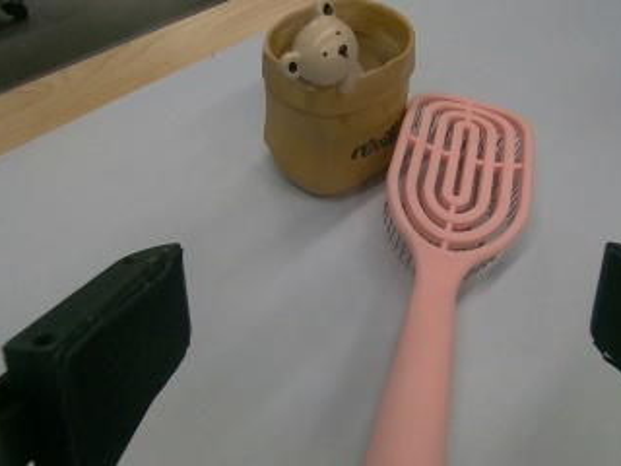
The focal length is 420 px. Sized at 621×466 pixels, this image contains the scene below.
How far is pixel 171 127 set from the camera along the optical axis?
288 millimetres

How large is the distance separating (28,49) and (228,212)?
1.552 meters

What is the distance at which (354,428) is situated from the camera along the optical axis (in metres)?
0.178

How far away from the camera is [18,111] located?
1.096 feet

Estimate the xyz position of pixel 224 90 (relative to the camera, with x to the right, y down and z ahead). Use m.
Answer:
(-0.062, -0.103, 0.308)

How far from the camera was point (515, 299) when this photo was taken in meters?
0.206

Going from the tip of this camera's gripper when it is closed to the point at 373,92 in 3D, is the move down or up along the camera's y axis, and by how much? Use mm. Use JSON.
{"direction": "up", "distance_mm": 73}

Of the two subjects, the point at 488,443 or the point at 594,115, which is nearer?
the point at 488,443

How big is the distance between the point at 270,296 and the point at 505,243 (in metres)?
0.117

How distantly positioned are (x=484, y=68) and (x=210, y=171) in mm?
218

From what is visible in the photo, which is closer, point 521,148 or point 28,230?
point 521,148

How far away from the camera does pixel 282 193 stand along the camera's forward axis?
0.253 metres

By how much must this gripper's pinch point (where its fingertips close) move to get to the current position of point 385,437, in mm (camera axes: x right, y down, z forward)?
(8, 67, 36)

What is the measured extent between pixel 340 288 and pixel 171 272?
141mm

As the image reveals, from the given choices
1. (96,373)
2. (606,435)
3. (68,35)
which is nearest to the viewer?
(96,373)

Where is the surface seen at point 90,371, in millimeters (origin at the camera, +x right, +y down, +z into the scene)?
(-32, 20, 63)

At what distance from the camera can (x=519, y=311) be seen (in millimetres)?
203

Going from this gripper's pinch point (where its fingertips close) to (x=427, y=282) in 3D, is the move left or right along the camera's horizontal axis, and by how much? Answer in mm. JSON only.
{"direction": "right", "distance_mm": 34}

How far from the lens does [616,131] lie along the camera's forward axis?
0.268 metres

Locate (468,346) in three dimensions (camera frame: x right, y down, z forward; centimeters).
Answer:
(7.5, 5.4, 19.4)

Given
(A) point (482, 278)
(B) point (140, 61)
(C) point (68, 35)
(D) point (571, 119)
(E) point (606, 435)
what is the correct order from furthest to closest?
(C) point (68, 35)
(B) point (140, 61)
(D) point (571, 119)
(A) point (482, 278)
(E) point (606, 435)

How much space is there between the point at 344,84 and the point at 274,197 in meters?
0.087

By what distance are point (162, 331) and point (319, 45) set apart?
13.1cm

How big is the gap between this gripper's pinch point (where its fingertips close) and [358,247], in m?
0.117

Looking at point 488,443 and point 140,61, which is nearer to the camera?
point 488,443

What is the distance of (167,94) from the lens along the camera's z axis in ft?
1.011

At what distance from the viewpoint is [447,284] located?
0.613 feet
